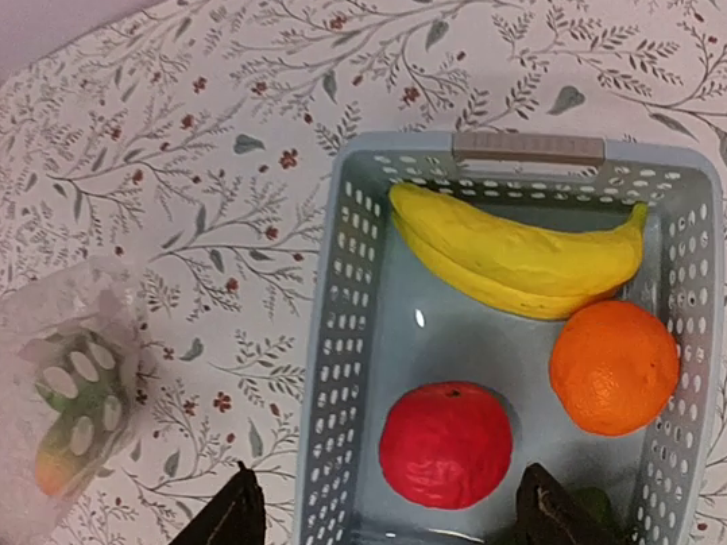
How far off is the red fruit at (445,444) from whoever took this picture?
A) 46cm B) 22cm

B

How far off is the spot at pixel (461,542) from whoever took this picture?
A) 11cm B) 17cm C) 27cm

C

How far off is the spot at pixel (590,38) from whoever took this picture?
A) 29cm B) 52cm C) 94cm D) 16cm

A

